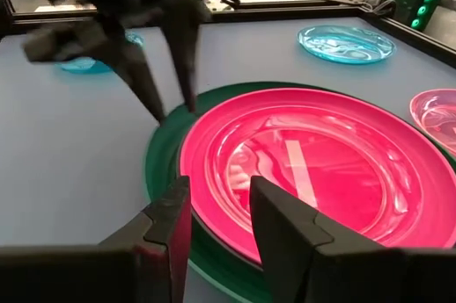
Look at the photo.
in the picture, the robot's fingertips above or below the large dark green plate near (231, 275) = above
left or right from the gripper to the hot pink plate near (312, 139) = right
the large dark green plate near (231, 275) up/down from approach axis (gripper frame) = 0.071 m down
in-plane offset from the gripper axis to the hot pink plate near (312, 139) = 0.093 m right and 0.030 m down
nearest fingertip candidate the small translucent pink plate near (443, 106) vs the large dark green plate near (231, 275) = large dark green plate
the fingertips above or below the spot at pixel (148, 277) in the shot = above
